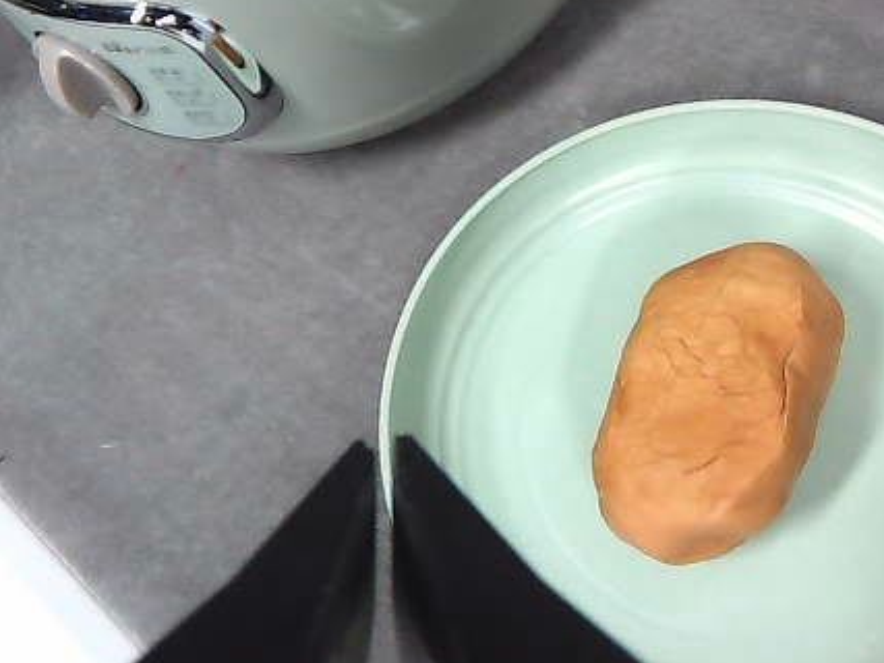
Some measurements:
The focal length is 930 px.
### If the camera had to dodge the plate at 870,612, which way should it dodge, left or right?
left

### To centre the plate at 870,612 in the frame, would a right or left pan of the camera help?
right

